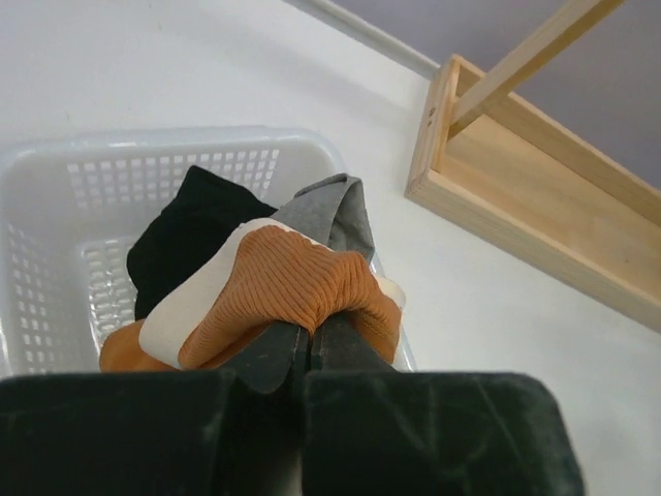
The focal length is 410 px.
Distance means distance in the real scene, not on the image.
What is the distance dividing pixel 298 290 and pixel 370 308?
0.077ft

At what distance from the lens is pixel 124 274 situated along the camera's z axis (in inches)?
13.72

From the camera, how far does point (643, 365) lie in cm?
61.6

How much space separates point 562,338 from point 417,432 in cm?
62.1

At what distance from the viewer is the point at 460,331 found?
1.597 ft

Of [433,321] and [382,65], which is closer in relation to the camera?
[433,321]

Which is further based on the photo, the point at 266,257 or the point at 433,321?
the point at 433,321

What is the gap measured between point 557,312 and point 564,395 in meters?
0.112

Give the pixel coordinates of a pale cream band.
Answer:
[196,295]

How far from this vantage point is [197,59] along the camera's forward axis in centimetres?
45.2

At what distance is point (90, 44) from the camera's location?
404 mm

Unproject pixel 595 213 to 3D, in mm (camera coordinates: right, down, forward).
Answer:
(444, -69, 679)

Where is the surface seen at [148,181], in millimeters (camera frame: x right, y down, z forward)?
(-147, -57, 318)

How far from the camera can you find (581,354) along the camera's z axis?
0.564 m

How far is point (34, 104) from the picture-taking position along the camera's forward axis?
14.34 inches

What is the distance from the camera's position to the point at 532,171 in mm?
641

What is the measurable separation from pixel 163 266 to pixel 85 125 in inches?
7.36
